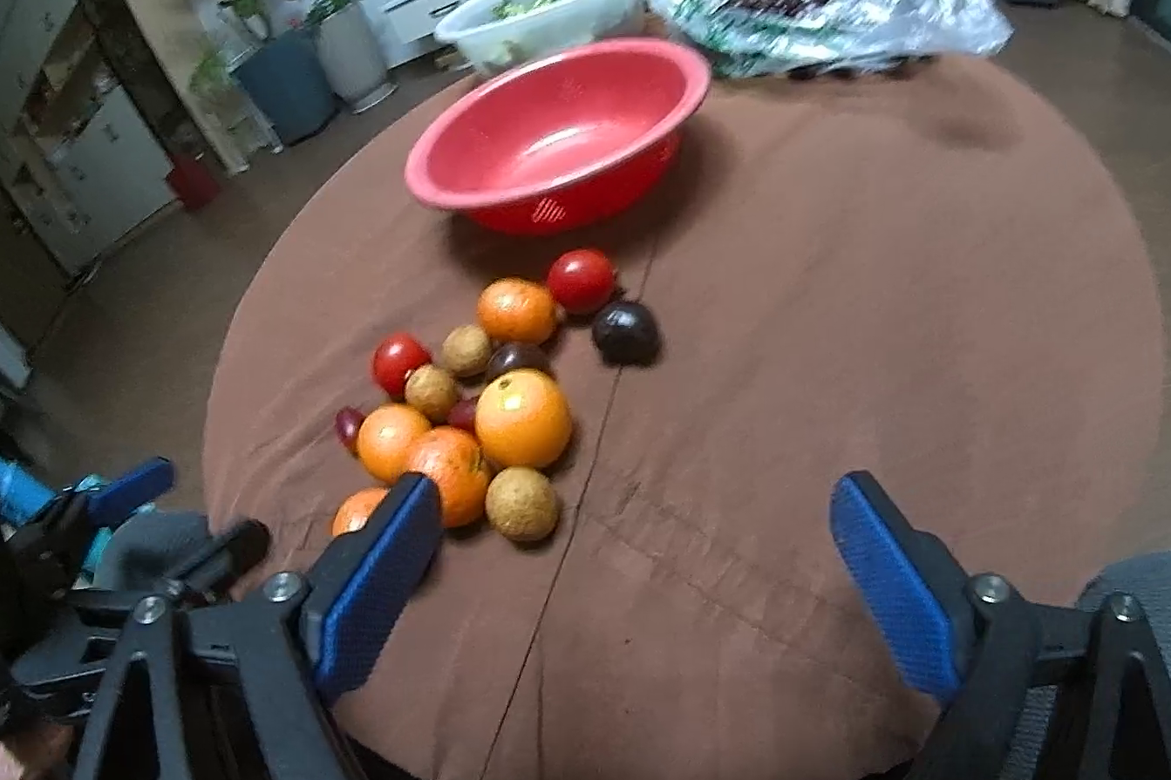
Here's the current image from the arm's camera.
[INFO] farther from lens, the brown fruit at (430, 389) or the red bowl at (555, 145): The red bowl.
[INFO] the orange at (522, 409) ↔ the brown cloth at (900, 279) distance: 0.176 meters.
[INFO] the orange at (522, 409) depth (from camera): 0.194 meters.
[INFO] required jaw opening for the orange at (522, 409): 0.037 meters.
